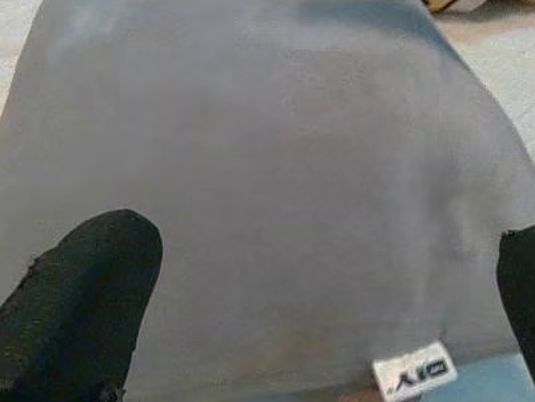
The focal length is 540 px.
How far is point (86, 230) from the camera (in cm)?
9.2
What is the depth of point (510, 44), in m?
0.443
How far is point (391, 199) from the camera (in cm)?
19.0
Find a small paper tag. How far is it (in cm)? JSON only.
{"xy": [406, 375], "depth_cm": 19.2}
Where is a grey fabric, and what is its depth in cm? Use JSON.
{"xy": [238, 78], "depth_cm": 20.0}
